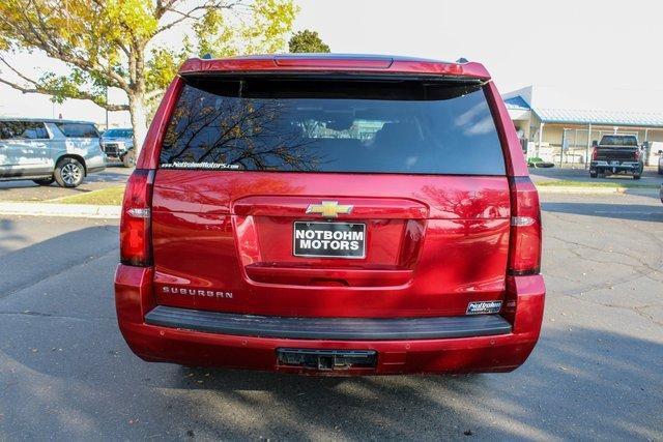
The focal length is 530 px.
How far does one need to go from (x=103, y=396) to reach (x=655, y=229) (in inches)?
406

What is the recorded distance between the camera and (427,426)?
9.87 feet

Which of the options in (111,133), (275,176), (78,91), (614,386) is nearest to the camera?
(275,176)

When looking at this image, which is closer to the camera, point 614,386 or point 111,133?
point 614,386

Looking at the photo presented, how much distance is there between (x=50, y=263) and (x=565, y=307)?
5.87m

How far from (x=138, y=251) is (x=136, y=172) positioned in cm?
41

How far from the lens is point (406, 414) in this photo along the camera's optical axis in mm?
3145

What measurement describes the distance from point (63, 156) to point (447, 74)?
1463 centimetres

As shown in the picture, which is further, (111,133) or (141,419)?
(111,133)

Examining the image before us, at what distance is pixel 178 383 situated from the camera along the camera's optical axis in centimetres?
348

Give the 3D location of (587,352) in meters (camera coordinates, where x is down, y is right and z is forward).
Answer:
(1.02, 1.99, 4.10)

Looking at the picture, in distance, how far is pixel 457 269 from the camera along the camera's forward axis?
2.66 meters

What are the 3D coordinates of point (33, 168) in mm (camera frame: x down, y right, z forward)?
(-1427, -8046, 14250)

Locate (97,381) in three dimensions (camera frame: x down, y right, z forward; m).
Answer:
(1.06, -1.54, 3.48)

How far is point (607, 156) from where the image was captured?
2434 cm

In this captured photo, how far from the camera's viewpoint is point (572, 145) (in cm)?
3716

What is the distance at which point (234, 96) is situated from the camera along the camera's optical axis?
2.83 m

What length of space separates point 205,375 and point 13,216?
8.12 meters

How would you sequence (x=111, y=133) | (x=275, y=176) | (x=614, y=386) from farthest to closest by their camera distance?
1. (x=111, y=133)
2. (x=614, y=386)
3. (x=275, y=176)

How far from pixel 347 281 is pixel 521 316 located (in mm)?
904

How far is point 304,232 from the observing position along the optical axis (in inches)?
103

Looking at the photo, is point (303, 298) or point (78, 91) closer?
point (303, 298)

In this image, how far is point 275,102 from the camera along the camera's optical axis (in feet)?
9.14
